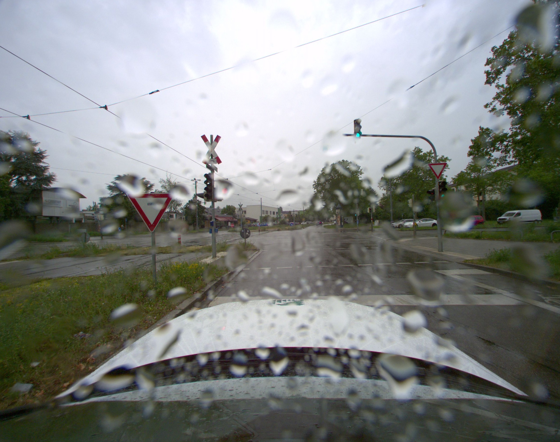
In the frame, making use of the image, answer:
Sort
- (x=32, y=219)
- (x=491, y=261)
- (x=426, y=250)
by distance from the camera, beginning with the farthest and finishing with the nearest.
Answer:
(x=32, y=219)
(x=426, y=250)
(x=491, y=261)

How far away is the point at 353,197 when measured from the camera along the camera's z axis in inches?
2025

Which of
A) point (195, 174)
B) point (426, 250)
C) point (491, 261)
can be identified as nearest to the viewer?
point (491, 261)

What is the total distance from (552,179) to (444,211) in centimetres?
2537

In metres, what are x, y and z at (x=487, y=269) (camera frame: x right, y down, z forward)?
(5.97, 1.44, 6.15)

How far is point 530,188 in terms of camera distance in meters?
38.9

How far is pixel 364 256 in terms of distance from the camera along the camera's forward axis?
8761 millimetres

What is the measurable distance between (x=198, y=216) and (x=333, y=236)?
40825 mm

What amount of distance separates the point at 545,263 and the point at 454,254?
306cm

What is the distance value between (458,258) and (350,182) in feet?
136

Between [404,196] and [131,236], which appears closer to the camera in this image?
[131,236]

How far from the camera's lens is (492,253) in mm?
6837

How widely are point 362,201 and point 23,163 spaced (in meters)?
63.4

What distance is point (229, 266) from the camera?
647 cm

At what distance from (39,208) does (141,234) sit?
923 inches

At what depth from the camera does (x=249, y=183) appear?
9446 mm

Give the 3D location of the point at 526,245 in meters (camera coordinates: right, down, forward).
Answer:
(10.92, 1.12, 9.44)

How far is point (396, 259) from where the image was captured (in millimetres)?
8034

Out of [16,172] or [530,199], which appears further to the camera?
[530,199]

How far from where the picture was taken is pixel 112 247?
12401 millimetres

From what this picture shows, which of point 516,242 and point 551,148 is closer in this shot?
point 516,242

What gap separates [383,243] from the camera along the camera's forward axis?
1297cm

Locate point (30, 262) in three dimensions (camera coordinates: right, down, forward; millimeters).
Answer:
(-10785, 1813, 8929)
